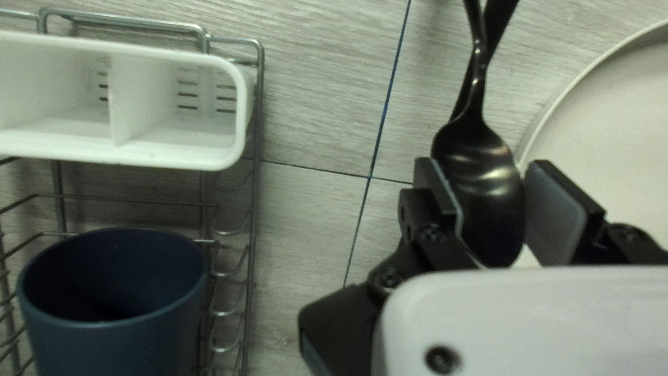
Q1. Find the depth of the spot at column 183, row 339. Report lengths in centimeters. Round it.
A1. 21 centimeters

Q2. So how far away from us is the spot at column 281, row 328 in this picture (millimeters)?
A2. 296 millimeters

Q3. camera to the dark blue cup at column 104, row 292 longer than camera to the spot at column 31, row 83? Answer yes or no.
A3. yes

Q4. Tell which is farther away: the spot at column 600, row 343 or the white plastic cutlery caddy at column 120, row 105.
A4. the white plastic cutlery caddy at column 120, row 105

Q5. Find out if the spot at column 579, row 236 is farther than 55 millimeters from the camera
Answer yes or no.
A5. yes

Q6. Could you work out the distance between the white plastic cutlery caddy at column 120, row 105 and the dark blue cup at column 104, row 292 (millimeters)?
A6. 142 millimeters

